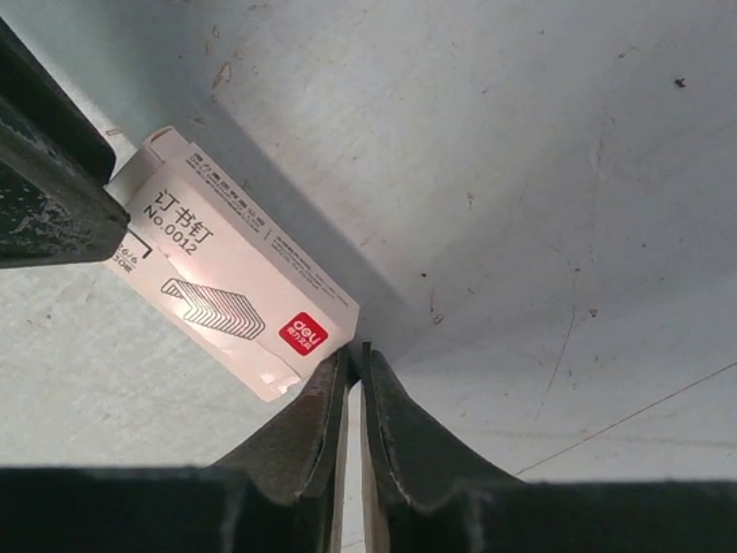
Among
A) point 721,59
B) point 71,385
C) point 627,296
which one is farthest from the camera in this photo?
point 71,385

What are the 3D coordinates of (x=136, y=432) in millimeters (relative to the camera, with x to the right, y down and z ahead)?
(-68, 46, 168)

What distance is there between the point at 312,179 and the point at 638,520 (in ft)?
0.357

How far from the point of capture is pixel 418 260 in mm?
138

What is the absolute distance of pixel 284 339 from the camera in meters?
0.128

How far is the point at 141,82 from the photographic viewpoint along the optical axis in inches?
4.93

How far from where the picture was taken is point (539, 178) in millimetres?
128

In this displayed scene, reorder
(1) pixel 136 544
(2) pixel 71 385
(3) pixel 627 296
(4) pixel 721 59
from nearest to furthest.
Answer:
1. (1) pixel 136 544
2. (4) pixel 721 59
3. (3) pixel 627 296
4. (2) pixel 71 385

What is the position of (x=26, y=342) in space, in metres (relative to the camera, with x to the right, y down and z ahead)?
(-0.095, 0.018, 0.157)

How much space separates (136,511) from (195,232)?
0.094 meters

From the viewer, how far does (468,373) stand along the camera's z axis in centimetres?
15.0

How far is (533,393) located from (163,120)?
0.112 m

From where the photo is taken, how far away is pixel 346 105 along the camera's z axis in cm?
12.4

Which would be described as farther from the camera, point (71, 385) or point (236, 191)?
point (71, 385)

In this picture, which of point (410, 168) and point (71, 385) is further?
point (71, 385)

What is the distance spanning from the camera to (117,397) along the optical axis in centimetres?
16.3

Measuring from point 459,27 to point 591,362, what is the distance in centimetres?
8.6

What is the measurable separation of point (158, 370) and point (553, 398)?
107 millimetres

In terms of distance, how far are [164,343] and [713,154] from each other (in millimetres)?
138

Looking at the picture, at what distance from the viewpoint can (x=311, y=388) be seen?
11.1cm

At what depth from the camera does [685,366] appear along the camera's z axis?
5.70 inches

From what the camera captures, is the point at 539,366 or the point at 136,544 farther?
the point at 539,366

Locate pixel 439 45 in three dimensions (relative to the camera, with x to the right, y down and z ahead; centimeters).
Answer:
(1.4, -4.6, 11.8)
